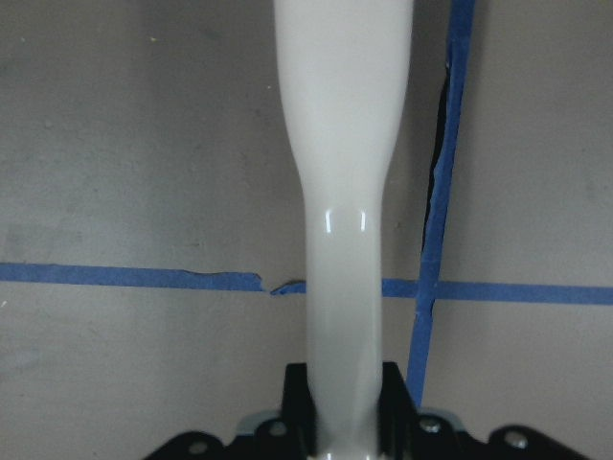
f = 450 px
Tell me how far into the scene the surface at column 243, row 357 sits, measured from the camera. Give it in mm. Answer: 234 millimeters.
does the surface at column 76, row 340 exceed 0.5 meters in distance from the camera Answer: No.
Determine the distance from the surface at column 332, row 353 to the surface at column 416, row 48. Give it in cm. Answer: 13.5 centimeters.
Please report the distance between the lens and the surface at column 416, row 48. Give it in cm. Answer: 19.1 centimeters.
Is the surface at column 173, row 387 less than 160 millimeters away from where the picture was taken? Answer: No.
